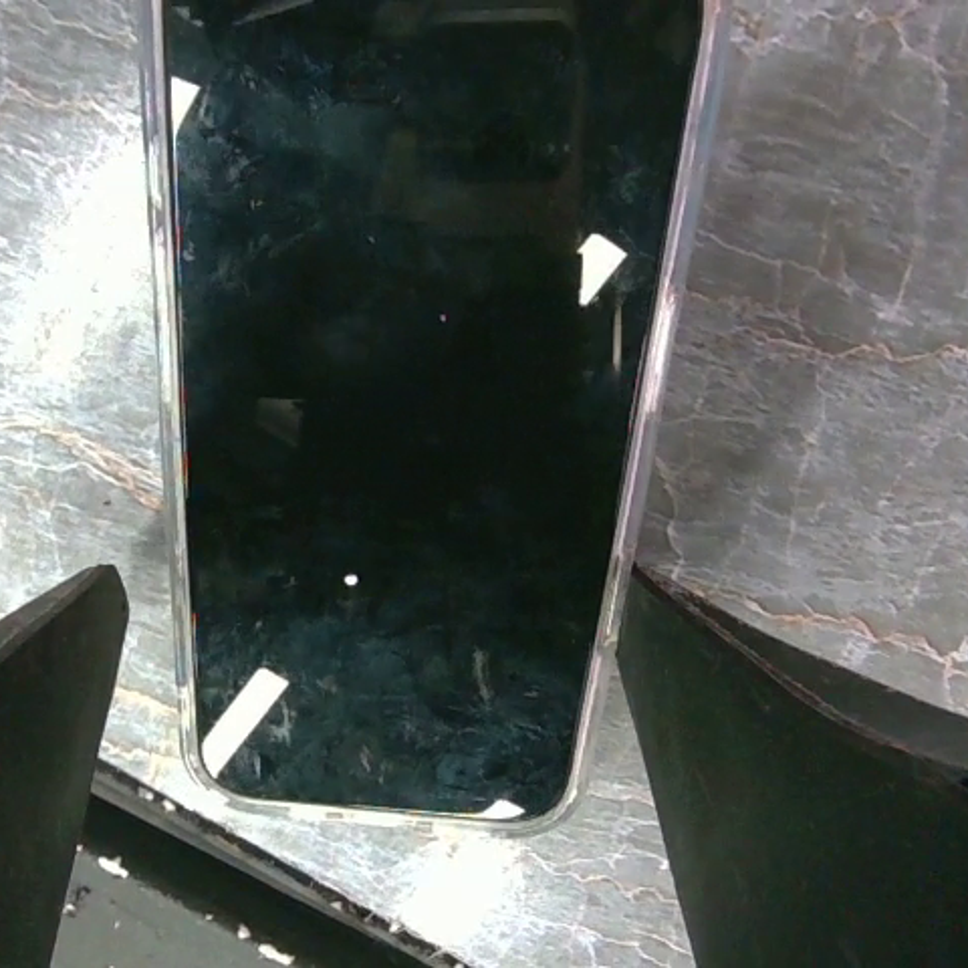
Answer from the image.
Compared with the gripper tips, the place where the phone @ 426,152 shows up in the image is higher.
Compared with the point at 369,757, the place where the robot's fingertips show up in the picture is higher.
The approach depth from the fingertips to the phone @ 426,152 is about 0.028 metres.
